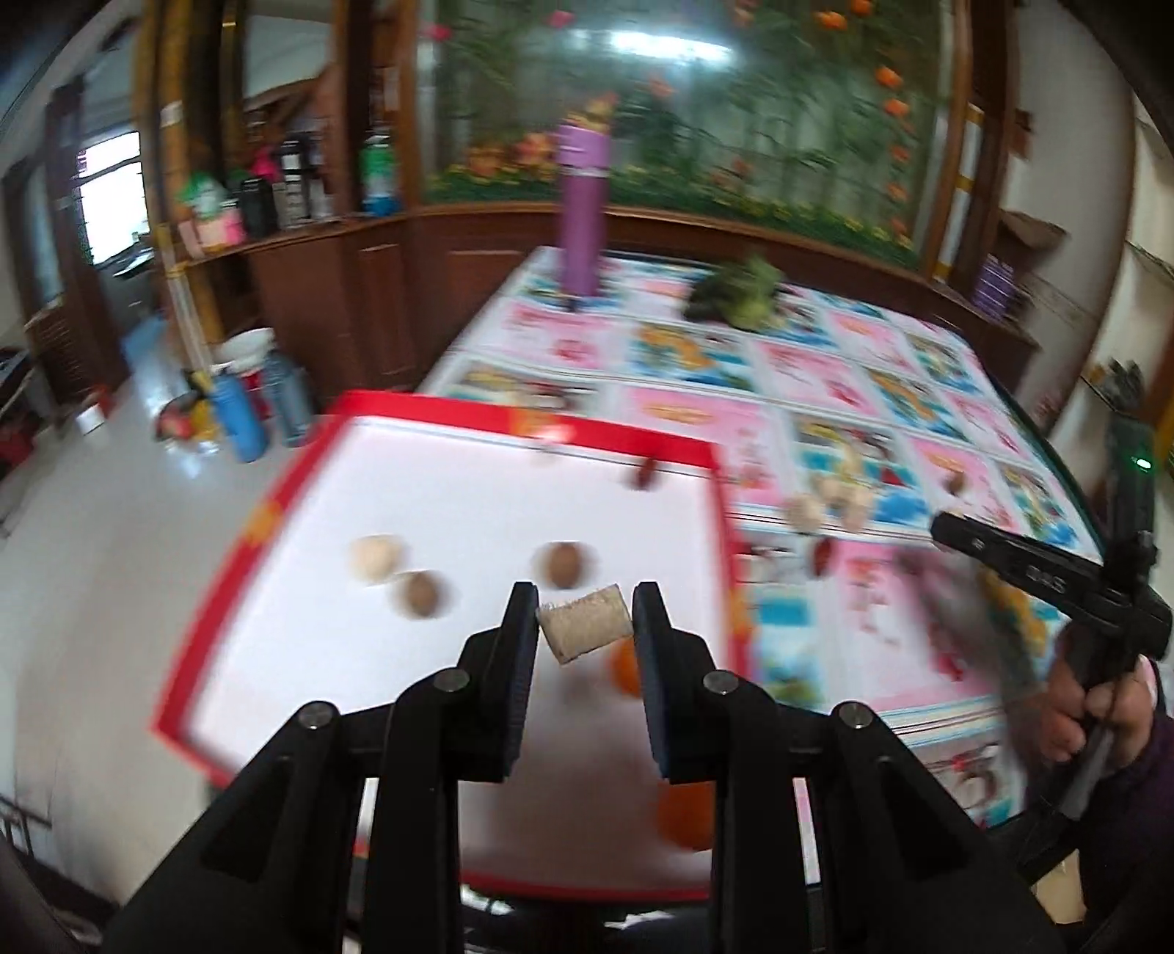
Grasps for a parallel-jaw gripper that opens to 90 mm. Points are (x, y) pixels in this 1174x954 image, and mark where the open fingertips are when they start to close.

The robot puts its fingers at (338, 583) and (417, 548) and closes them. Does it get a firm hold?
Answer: Yes

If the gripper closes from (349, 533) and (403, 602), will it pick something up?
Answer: No

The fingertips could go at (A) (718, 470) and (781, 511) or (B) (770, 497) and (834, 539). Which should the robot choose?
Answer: B

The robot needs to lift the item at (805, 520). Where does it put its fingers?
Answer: [[773, 499], [831, 537]]

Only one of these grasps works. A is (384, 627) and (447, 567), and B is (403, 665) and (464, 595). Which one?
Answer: A

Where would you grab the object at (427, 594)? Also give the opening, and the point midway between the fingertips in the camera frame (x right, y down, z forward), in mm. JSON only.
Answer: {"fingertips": [[382, 617], [463, 589]], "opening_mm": 44, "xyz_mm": [-78, 58, 205]}

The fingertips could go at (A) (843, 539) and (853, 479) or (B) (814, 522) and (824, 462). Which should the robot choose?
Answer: A

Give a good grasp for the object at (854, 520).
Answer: [[811, 512], [878, 506]]

